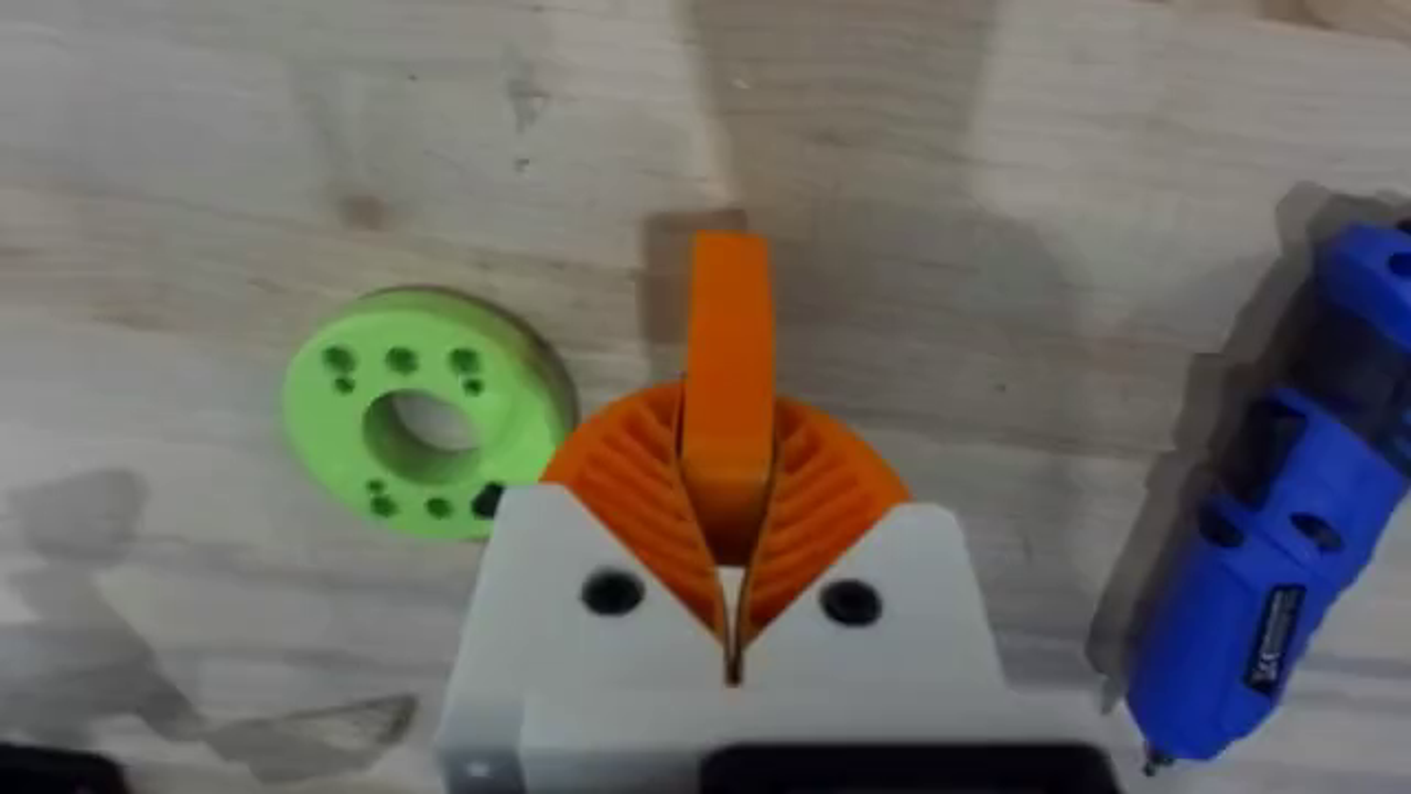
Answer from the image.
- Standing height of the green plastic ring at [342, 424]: 2.1 centimeters
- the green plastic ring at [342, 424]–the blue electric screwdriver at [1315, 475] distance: 29.5 centimeters
